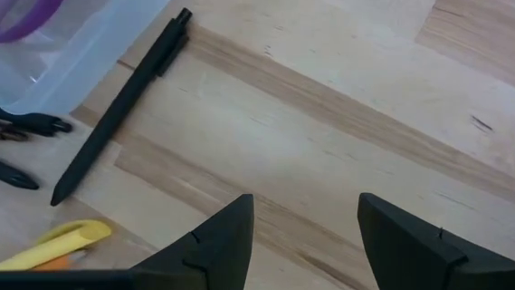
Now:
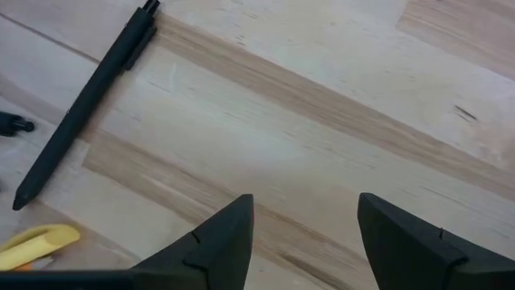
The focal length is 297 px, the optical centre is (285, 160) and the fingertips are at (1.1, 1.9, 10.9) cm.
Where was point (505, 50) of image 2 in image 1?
out of view
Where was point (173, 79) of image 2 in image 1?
[202, 85]
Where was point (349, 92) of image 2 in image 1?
[369, 101]
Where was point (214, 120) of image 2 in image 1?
[240, 126]
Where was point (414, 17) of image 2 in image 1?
[433, 32]
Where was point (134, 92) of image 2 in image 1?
[165, 97]
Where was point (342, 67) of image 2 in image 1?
[362, 77]
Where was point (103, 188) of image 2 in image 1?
[134, 187]
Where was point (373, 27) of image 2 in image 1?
[393, 40]
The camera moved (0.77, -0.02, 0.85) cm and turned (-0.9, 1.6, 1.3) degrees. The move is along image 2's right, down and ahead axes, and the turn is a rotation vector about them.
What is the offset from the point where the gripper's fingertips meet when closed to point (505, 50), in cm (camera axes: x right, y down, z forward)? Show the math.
In image 1: out of view, so can't triangulate
Estimated depth ≈ 15.2 cm
Right of the camera ≈ 11.4 cm
Down from the camera ≈ -5.7 cm
From the fingertips = (right, down, depth) - fingertips = (11.4, -5.7, 15.2) - (1.1, 1.9, 10.9) = (10.3, -7.6, 4.3) cm
Between the fingers? no
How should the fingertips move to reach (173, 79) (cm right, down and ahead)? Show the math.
In image 1: (202, 85)
Lens distortion: small
Without the rotation = (202, 85) rotated by (0.9, -1.6, -1.3) degrees = (191, 81)
Shift in x = 191 - 173 = 18 px
Pixels from centre = 191 - 285 = -94 px
Depth = (focal length · move right - pixels from centre · move ahead) / shift = (297 · 0.77 - (-94) · 0.85) / 18 = (228.69 - (-79.9)) / 18 = 308.59 / 18 = 17.1 cm
Right of the camera = (x - centre x) · depth / focal length = (173 - 285) · 17.1 / 297 = -6.4 cm
Down from the camera = (y - centre y) · depth / focal length = (79 - 160) · 17.1 / 297 = -4.7 cm
From the fingertips = (right, down, depth) - fingertips = (-6.4, -4.7, 17.1) - (1.1, 1.9, 10.9) = (-7.5, -6.6, 6.2) cm
Between the fingers? no
